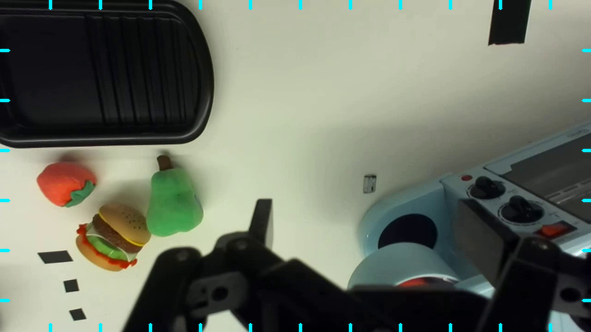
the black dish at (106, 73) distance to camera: 0.37 meters
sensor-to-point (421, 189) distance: 0.46 meters
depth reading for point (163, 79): 0.38 meters
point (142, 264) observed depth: 0.47 meters
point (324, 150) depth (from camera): 0.45 meters
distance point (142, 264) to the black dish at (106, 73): 0.26 meters
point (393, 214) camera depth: 0.45 meters
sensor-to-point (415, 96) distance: 0.44 meters
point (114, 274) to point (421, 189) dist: 0.44 meters
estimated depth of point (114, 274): 0.47 meters
